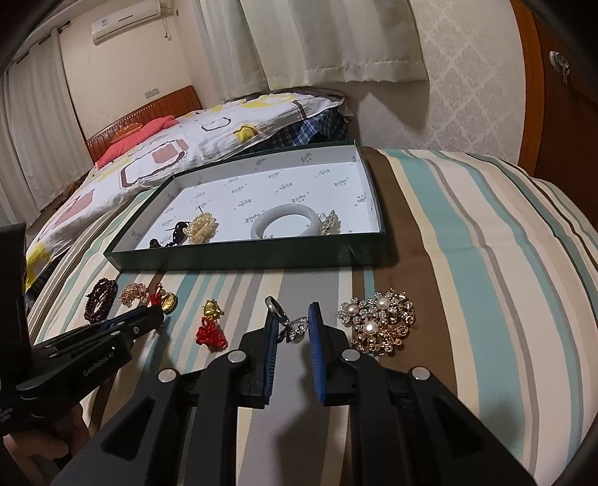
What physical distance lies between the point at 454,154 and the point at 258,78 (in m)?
1.169

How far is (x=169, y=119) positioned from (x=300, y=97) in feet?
5.326

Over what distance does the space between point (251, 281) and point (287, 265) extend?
3.3 cm

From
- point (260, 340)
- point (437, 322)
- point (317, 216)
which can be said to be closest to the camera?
point (260, 340)

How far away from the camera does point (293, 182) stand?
0.302 metres

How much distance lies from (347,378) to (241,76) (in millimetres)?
1432

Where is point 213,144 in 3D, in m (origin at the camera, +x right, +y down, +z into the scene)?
(-0.257, -0.368, 0.657)

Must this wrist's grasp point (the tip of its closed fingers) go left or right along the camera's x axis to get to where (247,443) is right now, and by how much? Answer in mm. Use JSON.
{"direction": "left", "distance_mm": 27}

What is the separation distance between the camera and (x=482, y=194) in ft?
0.693

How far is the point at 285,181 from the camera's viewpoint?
308 millimetres

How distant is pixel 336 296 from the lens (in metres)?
0.164

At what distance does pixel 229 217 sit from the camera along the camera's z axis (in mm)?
271

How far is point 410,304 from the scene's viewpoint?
13.6 cm

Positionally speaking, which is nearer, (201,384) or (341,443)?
(201,384)

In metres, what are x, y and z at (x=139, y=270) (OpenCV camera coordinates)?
(-0.188, 0.018, 0.238)

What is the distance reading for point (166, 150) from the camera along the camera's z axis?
657mm

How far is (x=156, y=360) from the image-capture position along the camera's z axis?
148 millimetres

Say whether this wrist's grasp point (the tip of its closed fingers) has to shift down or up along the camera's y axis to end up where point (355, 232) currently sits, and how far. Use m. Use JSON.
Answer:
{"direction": "up", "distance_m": 0.059}

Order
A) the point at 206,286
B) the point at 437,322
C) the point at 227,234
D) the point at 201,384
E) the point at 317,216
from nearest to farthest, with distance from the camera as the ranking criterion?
the point at 201,384
the point at 437,322
the point at 206,286
the point at 317,216
the point at 227,234

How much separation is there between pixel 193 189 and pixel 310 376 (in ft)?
1.187

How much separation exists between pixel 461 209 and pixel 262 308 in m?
0.232

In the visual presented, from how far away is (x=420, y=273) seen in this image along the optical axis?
15.7 cm

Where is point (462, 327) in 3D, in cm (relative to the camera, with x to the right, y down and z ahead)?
(11.6, 4.8, 11.8)

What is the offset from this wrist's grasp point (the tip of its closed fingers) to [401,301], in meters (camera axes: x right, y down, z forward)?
(0.072, -0.006, 0.009)

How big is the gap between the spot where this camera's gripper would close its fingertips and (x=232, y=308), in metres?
0.067

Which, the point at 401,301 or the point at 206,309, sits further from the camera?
the point at 206,309

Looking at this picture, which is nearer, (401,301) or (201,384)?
(201,384)
